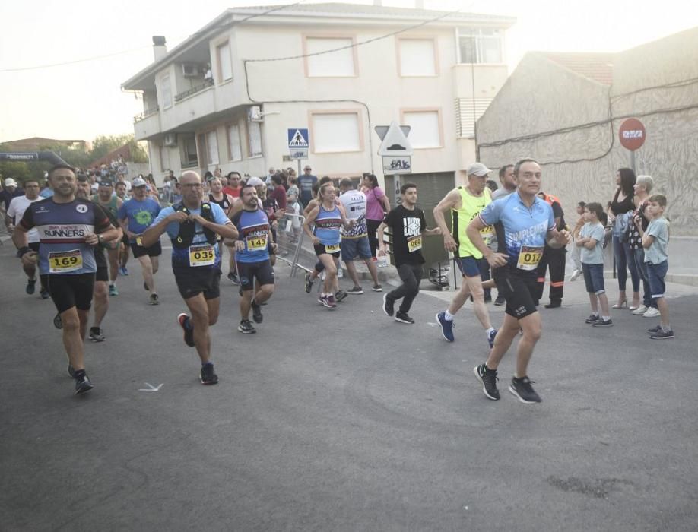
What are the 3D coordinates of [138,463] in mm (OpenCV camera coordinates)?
(-1374, 1290, 4387)

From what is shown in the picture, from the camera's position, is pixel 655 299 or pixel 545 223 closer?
pixel 545 223

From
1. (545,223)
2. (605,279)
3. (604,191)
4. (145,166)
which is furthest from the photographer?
(145,166)

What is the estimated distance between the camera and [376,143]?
28.7 m

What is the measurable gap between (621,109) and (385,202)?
6.54m

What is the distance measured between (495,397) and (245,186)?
4.35 metres

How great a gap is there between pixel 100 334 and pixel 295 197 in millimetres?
11222

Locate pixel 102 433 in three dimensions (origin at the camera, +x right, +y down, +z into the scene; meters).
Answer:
(-1.84, 1.25, 4.99)

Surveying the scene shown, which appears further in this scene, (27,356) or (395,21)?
(395,21)

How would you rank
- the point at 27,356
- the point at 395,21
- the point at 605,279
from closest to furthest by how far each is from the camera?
the point at 27,356 → the point at 605,279 → the point at 395,21

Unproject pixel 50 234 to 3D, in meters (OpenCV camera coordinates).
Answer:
(-2.68, -0.28, 6.03)

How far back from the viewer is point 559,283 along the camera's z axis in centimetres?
988

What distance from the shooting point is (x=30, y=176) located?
36.0 meters

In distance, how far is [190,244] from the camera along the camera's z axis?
20.2 feet

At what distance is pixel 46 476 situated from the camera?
4250 mm

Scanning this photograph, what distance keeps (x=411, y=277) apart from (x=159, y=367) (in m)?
3.42

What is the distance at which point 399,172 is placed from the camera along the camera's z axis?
12562mm

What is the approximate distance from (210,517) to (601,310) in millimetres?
6345

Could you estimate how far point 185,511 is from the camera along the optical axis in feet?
12.0

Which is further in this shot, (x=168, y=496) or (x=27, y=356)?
(x=27, y=356)

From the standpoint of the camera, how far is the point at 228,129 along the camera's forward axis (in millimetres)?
30516

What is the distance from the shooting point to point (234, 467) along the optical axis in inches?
167

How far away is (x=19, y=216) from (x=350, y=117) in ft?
61.5
